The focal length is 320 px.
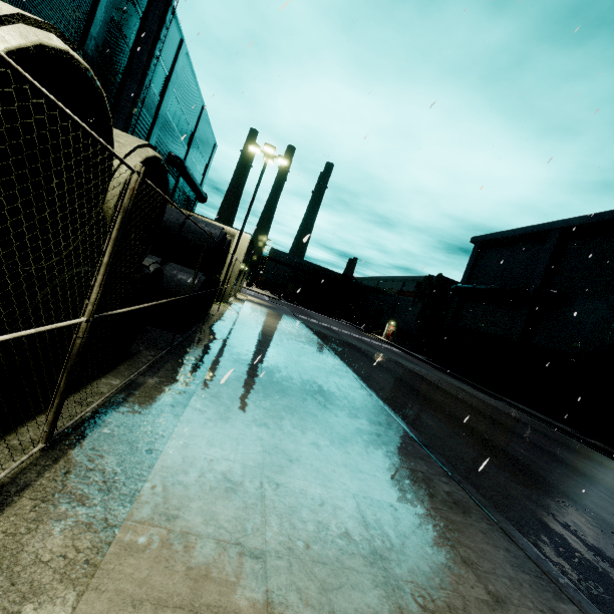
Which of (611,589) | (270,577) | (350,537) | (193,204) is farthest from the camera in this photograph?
(193,204)

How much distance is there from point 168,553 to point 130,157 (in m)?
4.29

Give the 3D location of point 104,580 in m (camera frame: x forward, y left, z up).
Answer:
(2.20, 1.38, -1.87)

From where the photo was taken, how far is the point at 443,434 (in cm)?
986

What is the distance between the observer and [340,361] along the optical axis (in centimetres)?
1450

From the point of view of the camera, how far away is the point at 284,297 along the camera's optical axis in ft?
251

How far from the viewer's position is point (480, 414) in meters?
15.7

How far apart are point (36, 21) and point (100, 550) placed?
3.98 meters

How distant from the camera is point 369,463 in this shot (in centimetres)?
547

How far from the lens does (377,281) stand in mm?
64428

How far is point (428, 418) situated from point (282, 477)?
8.52 m

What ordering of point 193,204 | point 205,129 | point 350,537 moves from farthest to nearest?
1. point 193,204
2. point 205,129
3. point 350,537

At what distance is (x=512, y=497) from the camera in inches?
275

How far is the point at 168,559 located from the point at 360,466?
3.41m

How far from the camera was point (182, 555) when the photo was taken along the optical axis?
102 inches

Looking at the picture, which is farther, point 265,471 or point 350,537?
point 265,471

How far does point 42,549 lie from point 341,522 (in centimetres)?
278

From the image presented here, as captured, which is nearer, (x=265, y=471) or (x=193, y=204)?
(x=265, y=471)

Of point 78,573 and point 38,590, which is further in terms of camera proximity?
point 78,573

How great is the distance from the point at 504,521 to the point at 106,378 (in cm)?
682

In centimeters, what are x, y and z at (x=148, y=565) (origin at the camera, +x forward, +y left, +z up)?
(242, 119, -193)

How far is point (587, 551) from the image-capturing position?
5.78m

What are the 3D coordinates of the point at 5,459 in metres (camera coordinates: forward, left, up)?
(3.07, 2.89, -1.46)
